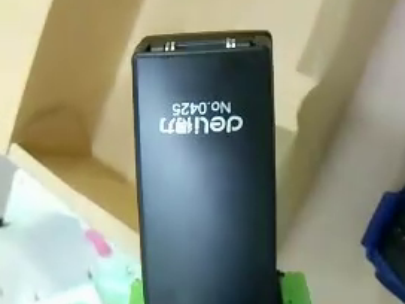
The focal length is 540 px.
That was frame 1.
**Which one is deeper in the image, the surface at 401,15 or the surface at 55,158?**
surface at 55,158

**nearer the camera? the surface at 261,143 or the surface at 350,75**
surface at 261,143

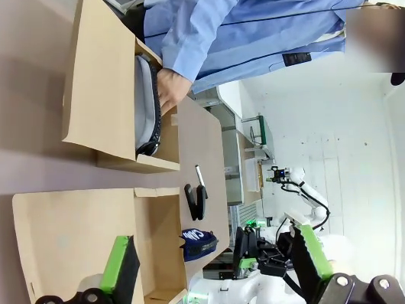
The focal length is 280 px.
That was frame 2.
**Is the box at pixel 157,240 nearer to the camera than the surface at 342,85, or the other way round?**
box at pixel 157,240

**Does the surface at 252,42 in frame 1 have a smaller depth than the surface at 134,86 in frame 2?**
yes

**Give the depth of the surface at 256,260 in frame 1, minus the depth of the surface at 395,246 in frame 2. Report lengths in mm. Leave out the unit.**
-2825

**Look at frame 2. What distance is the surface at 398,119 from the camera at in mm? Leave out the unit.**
3013

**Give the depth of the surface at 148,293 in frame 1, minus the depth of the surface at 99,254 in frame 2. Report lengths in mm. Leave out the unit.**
-240

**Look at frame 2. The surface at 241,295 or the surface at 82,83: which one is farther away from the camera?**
surface at 241,295

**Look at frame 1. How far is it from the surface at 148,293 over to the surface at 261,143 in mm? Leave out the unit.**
38

